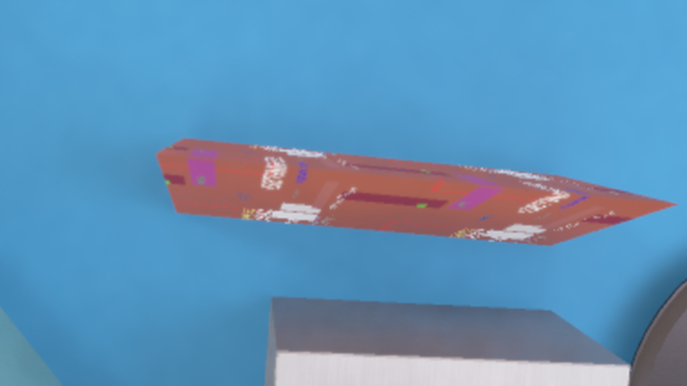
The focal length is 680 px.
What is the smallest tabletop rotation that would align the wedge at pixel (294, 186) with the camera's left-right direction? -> About 6°.
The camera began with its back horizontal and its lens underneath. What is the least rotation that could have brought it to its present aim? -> About 11°.
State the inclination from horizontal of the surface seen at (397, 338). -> About 90°.
